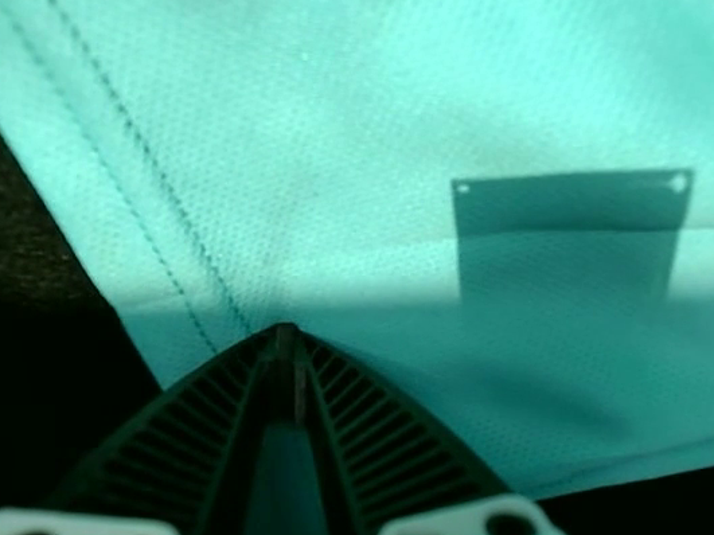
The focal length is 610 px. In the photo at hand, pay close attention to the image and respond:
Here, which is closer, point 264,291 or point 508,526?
point 508,526

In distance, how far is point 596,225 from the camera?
127mm

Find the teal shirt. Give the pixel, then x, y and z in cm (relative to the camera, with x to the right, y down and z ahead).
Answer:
(370, 92), at (0.3, -3.3, 11.4)

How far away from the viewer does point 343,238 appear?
0.400ft

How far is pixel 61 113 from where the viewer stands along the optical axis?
108 mm

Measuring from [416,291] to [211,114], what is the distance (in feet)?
0.176

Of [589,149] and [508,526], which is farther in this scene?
[589,149]

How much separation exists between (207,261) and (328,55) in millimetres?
45

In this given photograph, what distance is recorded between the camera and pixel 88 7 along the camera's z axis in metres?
0.103

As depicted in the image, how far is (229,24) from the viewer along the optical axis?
0.107 metres

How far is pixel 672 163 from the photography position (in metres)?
0.122

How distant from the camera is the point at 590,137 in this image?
11.9 cm

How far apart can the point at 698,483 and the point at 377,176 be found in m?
0.111

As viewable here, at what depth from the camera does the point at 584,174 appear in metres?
0.121

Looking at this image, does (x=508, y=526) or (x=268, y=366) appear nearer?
(x=508, y=526)

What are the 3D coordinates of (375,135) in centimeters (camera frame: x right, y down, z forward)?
(0.4, -2.5, 11.6)

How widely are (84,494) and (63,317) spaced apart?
0.056 meters

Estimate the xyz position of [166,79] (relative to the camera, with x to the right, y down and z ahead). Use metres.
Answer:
(-0.034, -0.034, 0.109)
